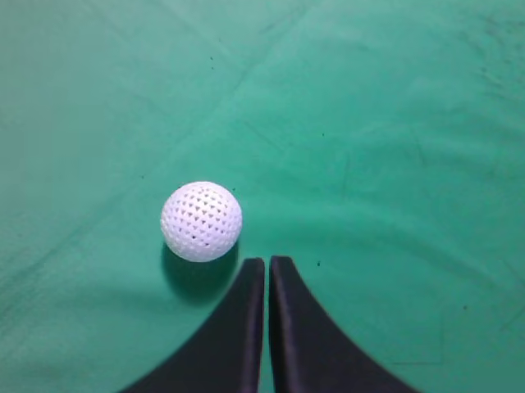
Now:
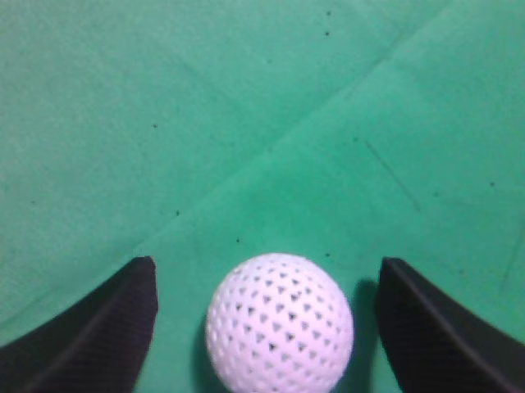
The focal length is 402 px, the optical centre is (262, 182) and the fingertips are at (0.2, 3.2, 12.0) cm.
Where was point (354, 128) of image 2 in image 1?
[236, 115]
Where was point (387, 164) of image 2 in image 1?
[259, 132]
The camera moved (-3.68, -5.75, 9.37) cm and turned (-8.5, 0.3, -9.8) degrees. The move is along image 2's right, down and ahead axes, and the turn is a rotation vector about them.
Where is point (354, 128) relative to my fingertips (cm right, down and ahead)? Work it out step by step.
In image 1: (236, 115)
Lens distortion: small
Corrected for the turn = (236, 115) rotated by (8.5, -0.3, 9.8) degrees = (250, 48)
Parallax in x = 250 − 354 = -104 px
Pixels from centre = 250 − 262 = -12 px
Depth = (focal length × move right − pixels from centre × move ahead) ÷ parallax = (402 × (-3.68) − (-12) × 9.37) ÷ (-104) = (-1479.36 − (-112.44)) ÷ (-104) = -1366.92 ÷ (-104) = 13.1 cm
Right of the camera = (x − centre x) × depth ÷ focal length = (354 − 262) × 13.1 ÷ 402 = 3.0 cm
Down from the camera = (y − centre y) × depth ÷ focal length = (128 − 182) × 13.1 ÷ 402 = -1.8 cm
From the fingertips = (right, down, depth) − fingertips = (3.0, -1.8, 13.1) − (0.2, 3.2, 12.0) = (2.8, -5.0, 1.1) cm
Between the fingers? no
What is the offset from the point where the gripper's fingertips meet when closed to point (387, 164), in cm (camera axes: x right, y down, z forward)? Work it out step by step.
In image 1: (259, 132)
Lens distortion: small
Corrected for the turn = (259, 132) rotated by (8.5, -0.3, 9.8) degrees = (271, 70)
Parallax in x = 271 − 387 = -116 px
Pixels from centre = 271 − 262 = 9 px
Depth = (focal length × move right − pixels from centre × move ahead) ÷ parallax = (402 × (-3.68) − 9 × 9.37) ÷ (-116) = (-1479.36 − 84.33) ÷ (-116) = -1563.69 ÷ (-116) = 13.5 cm
Right of the camera = (x − centre x) × depth ÷ focal length = (387 − 262) × 13.5 ÷ 402 = 4.2 cm
Down from the camera = (y − centre y) × depth ÷ focal length = (164 − 182) × 13.5 ÷ 402 = -0.6 cm
From the fingertips = (right, down, depth) − fingertips = (4.2, -0.6, 13.5) − (0.2, 3.2, 12.0) = (4.0, -3.8, 1.5) cm
Between the fingers? no
